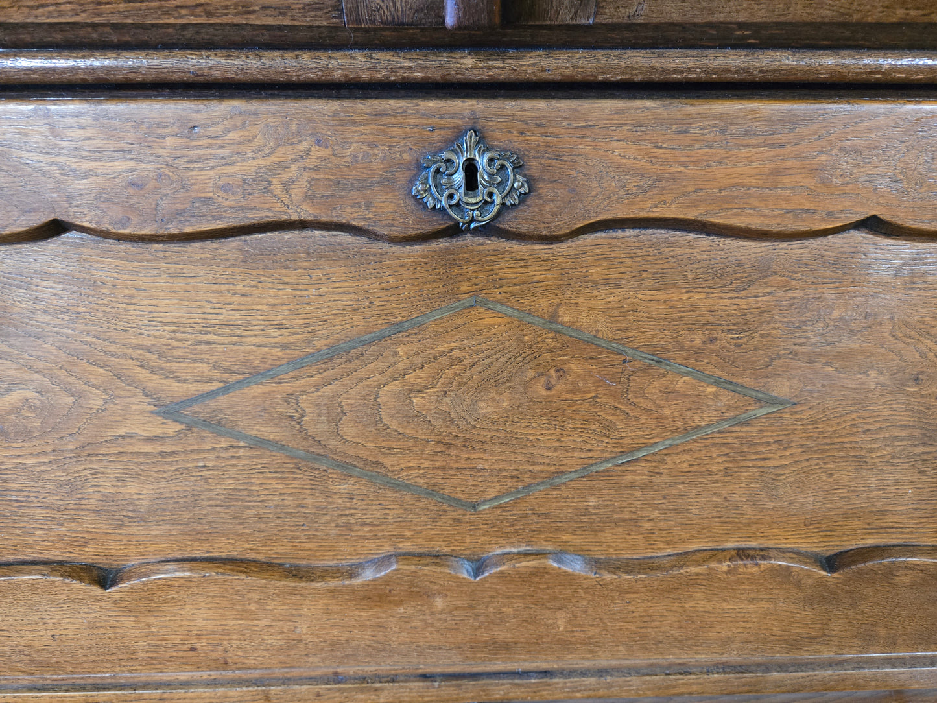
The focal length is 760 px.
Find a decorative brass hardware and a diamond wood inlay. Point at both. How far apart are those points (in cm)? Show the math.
Decorative brass hardware: at (471, 181), depth ≈ 35.7 cm
Diamond wood inlay: at (475, 404), depth ≈ 37.8 cm
Difference across the image ≈ 10.7 cm
Depth difference = 37.8 - 35.7 = 2.1 cm
Distance = √(difference across the image² + depth difference²) = √(10.7² + 2.1²) = 10.9 cm
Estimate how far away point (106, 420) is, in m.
0.372
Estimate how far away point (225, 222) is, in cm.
35.6
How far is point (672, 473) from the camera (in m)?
0.387
